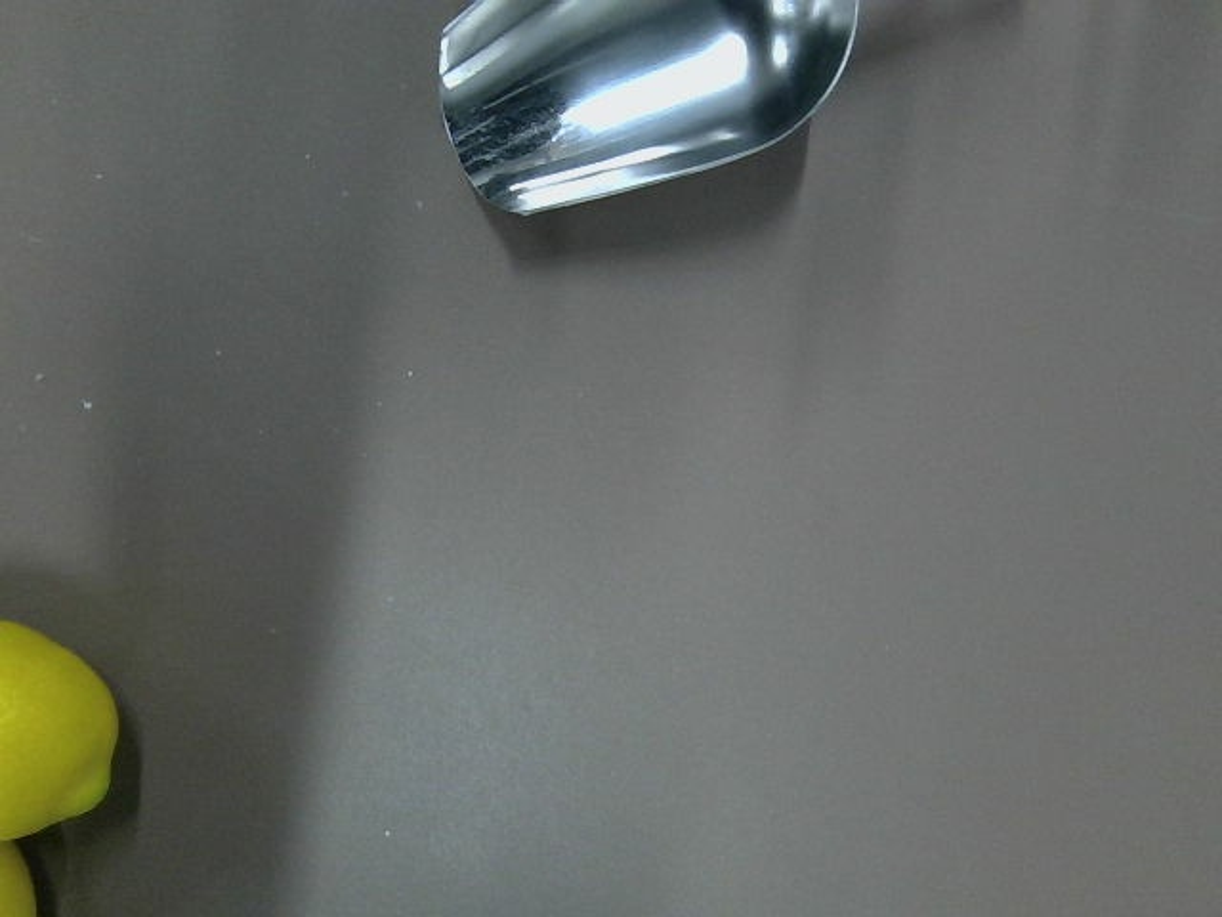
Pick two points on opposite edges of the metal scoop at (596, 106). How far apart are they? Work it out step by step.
Real size ≈ 13.0 cm
Endpoints: (443, 106), (814, 106)
Size in the image = 814 − 443 = 371 px
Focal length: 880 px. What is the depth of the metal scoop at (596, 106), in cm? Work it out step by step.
Depth = focal length × real size ÷ size in the image = 880 × 13.0 ÷ 371 = 30.8 cm
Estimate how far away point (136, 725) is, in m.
0.339
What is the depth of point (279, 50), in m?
0.323
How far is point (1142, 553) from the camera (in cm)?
36.5
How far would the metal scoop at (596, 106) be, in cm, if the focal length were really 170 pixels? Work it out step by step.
Depth = focal length × real size ÷ size in the image = 170 × 13.0 ÷ 371 = 6.0 cm
